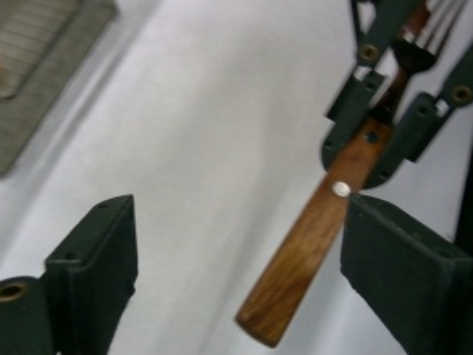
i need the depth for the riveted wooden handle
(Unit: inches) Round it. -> 4
